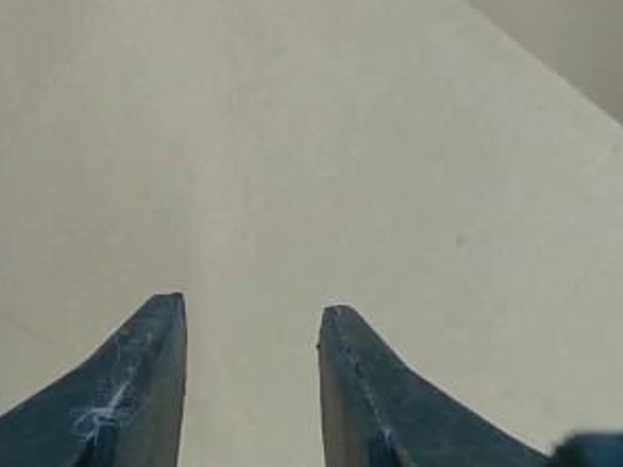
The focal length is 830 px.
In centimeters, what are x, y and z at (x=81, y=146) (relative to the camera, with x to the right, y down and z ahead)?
(-7.9, -3.0, 27.6)

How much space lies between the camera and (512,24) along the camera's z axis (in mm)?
353

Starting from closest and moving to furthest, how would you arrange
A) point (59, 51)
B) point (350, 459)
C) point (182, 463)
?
1. point (350, 459)
2. point (59, 51)
3. point (182, 463)

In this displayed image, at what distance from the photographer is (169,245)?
28.3 cm

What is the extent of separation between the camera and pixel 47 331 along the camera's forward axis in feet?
0.920

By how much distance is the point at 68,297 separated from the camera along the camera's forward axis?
281 mm

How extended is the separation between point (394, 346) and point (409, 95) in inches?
3.46

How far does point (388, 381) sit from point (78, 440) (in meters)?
0.039

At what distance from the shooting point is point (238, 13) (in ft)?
0.902

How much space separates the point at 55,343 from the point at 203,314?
52mm

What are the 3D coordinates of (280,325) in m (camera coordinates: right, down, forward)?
(-0.011, 0.032, 0.291)

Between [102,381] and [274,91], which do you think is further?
[274,91]

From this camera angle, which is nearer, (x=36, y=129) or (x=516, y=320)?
(x=36, y=129)

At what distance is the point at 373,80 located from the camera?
28.2 cm

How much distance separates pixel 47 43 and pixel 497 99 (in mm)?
155

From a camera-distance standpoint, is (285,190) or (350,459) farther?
(285,190)

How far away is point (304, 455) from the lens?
298mm

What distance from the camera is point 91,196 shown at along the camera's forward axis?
0.913 ft

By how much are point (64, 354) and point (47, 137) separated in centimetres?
7.5

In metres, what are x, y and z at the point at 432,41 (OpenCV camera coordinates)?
(0.041, -0.065, 0.282)

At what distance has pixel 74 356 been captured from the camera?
0.282 m

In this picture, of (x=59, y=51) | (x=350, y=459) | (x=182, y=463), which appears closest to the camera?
(x=350, y=459)

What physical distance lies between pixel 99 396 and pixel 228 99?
7.61 inches
